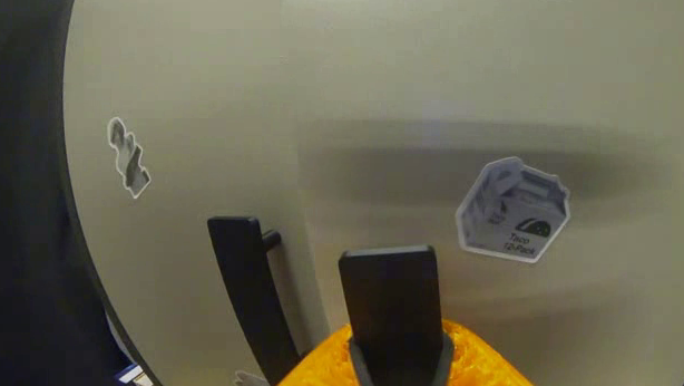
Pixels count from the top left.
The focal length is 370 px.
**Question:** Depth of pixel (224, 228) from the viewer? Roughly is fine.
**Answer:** 0.17 m

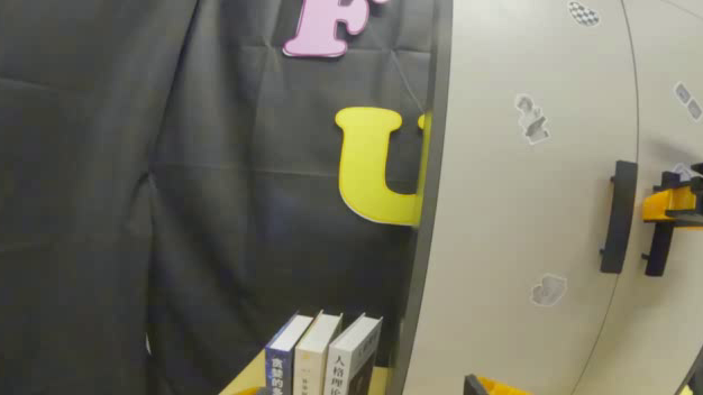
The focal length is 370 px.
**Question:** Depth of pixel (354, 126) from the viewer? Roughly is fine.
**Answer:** 0.66 m

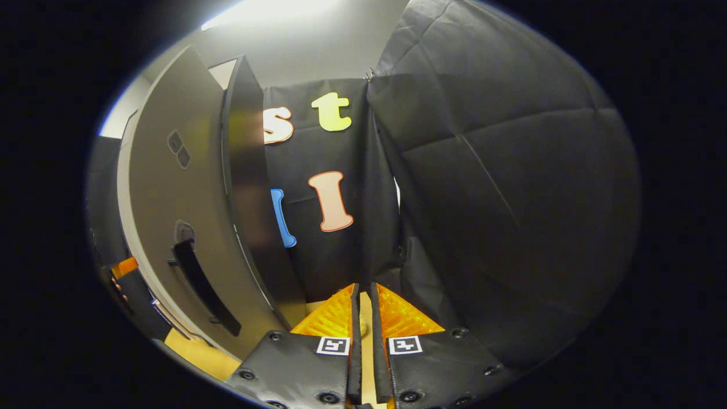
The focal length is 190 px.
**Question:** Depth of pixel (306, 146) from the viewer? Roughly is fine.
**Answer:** 0.81 m

